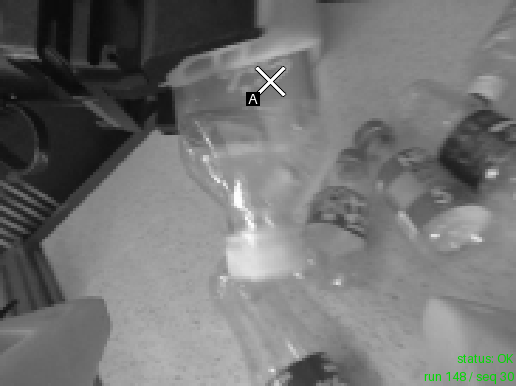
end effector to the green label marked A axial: 0.05 meters
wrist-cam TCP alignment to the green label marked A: right by 0.00 meters, then up by 0.06 meters
